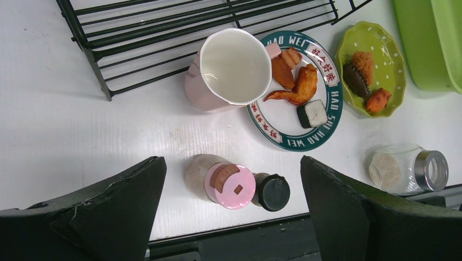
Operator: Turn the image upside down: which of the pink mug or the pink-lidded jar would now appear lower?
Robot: The pink mug
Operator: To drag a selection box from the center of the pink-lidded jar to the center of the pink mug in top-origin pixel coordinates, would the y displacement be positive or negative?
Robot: Negative
